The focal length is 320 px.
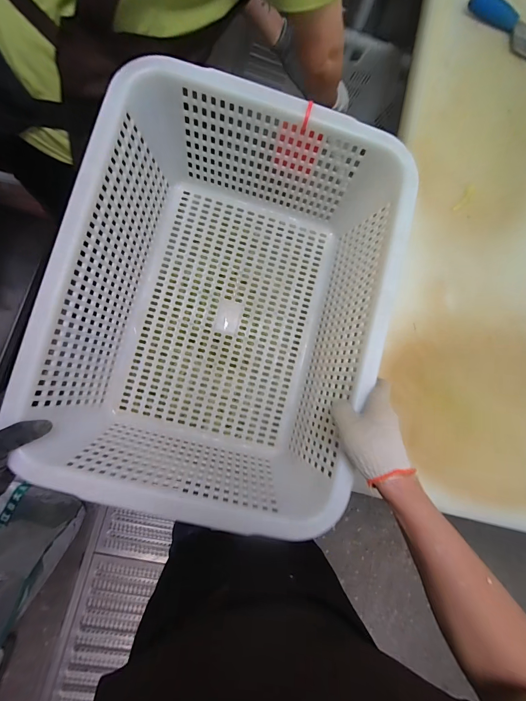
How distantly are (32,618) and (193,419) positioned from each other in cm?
121.5

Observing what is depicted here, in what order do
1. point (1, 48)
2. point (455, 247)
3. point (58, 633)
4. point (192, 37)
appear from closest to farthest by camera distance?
point (1, 48) < point (192, 37) < point (455, 247) < point (58, 633)

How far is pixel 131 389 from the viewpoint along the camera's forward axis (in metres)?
0.537

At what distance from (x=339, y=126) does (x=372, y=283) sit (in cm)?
21.5

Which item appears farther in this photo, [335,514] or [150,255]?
[150,255]

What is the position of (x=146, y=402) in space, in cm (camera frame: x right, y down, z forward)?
(-19.9, 9.0, 53.7)

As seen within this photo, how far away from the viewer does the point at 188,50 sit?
0.450 meters

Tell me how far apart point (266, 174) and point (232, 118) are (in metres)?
0.098

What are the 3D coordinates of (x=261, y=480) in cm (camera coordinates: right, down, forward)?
(-0.3, 19.4, 46.5)

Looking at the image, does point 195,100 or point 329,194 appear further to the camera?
point 329,194

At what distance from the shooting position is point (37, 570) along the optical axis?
2.368ft

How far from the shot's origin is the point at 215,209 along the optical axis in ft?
1.903

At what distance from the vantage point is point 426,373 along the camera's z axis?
523mm

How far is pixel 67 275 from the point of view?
0.375m

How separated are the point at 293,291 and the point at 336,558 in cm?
122.6

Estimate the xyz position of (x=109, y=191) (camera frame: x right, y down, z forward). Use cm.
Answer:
(-19.7, -20.3, 41.1)

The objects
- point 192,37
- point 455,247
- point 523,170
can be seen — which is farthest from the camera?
point 523,170

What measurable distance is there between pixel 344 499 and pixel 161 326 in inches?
15.50

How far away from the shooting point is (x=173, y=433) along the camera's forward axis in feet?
1.743

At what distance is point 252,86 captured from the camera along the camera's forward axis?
414mm

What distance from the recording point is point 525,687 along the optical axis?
258mm

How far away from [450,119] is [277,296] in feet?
1.621
